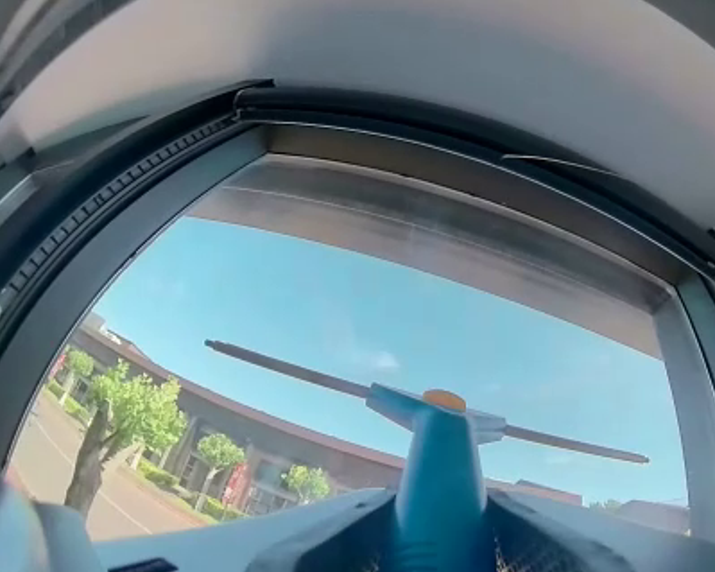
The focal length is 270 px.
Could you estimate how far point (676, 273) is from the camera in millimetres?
257

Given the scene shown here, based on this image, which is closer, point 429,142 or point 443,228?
point 429,142

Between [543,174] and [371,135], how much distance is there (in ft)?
0.720

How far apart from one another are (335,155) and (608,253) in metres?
0.473

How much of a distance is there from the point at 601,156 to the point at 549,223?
15.1cm

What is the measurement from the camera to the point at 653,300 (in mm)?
316

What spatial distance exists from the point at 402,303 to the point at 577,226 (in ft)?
0.977

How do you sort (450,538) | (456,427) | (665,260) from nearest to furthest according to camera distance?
(450,538) → (456,427) → (665,260)

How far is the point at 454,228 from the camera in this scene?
0.452 m

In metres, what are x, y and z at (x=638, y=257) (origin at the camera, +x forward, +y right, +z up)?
(0.291, 0.434, 0.080)

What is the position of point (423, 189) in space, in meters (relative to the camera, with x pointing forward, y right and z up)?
(0.434, 0.099, 0.159)

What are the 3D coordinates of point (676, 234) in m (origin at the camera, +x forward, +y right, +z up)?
(0.222, 0.430, 0.114)

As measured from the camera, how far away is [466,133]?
1.034 ft

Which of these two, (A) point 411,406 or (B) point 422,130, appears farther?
(B) point 422,130

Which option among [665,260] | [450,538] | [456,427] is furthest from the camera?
[665,260]

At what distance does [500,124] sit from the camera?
1.033ft

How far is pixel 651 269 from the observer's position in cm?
28.9

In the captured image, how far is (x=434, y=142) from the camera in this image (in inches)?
12.59

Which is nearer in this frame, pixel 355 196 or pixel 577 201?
pixel 577 201

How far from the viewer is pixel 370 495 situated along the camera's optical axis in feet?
0.276

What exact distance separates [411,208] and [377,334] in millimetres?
236

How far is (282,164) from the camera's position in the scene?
50.5 centimetres

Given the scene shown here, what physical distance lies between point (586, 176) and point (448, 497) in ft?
1.288
